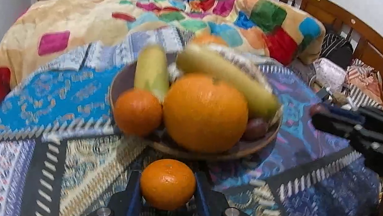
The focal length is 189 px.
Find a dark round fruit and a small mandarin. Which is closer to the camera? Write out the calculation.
Dark round fruit: at (255, 128), depth ≈ 15.5 cm
Small mandarin: at (167, 183), depth ≈ 10.0 cm
Depths: 10.0 < 15.5
Closer: small mandarin
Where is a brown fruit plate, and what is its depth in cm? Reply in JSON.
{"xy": [230, 153], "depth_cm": 14.2}
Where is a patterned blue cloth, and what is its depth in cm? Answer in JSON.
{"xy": [15, 152], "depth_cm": 14.8}
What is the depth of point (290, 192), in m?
0.139
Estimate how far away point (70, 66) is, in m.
0.333
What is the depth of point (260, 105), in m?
0.157
